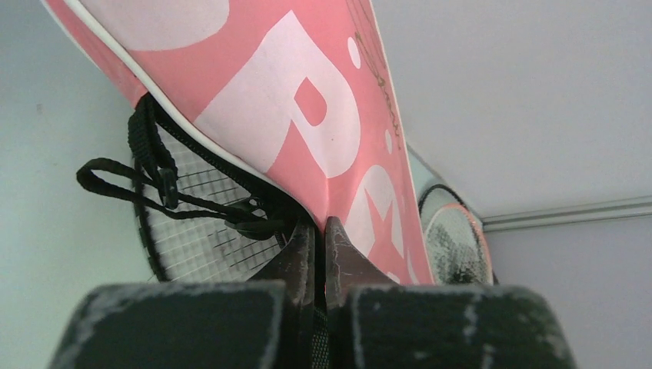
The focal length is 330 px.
How far does pixel (251, 171) lie from the point of view of this shot (centimetres)? Reply in plain English.
Answer: I'd say 12 centimetres.
How far away does pixel (500, 174) sit from the point where this was shot (centimetres)? Reply in plain English.
Answer: I'd estimate 60 centimetres.
quick q: pixel (403, 112) under 20 centimetres from the cam?
Answer: nope
the depth at pixel (590, 75) (centimetres)? Reply in plain English.
Answer: About 39 centimetres from the camera.
need distance pixel (370, 84) to pixel (403, 112)
(Unit: centimetres) Reply in plain English.
Answer: About 29 centimetres, straight-line.
From where the camera stands, is pixel (190, 245) or pixel (528, 44) closer? Reply in plain English.
Answer: It looks like pixel (190, 245) is nearer.
